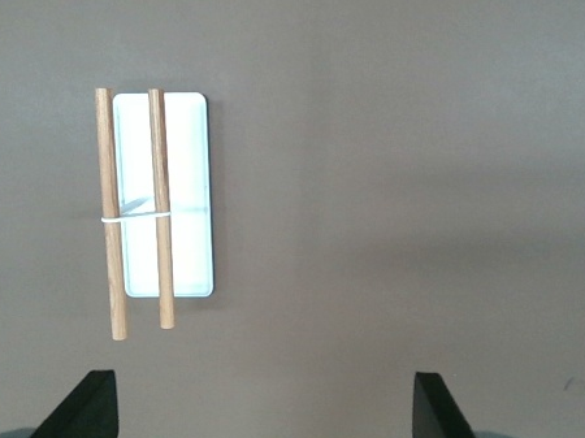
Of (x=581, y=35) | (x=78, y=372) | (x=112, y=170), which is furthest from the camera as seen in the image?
(x=78, y=372)

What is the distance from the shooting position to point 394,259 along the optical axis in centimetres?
60.7

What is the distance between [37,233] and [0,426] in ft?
0.862

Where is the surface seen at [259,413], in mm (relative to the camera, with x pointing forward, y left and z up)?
(642, 42, -248)

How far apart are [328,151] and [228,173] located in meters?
0.119

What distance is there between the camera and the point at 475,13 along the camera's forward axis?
0.557m

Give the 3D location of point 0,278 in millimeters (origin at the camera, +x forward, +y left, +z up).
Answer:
(615, 356, -73)

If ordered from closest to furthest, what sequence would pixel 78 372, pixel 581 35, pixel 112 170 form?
pixel 112 170 < pixel 581 35 < pixel 78 372

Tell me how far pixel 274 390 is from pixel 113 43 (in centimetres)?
45.7

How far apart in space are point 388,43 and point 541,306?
368 millimetres

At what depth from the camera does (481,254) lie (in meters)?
0.604

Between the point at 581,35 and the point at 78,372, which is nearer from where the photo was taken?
the point at 581,35

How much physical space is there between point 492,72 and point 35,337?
0.634 metres

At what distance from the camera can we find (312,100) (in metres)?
0.575

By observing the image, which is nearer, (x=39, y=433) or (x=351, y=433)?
(x=39, y=433)

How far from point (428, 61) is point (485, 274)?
0.861 feet

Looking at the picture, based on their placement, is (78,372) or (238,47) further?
(78,372)

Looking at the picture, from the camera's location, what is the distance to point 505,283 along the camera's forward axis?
611 mm

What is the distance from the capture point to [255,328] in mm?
623

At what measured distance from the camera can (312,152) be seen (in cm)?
58.5

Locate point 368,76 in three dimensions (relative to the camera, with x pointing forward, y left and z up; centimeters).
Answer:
(57.0, -8.7, 16.3)

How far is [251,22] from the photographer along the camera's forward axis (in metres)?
0.561

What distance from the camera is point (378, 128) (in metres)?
0.580
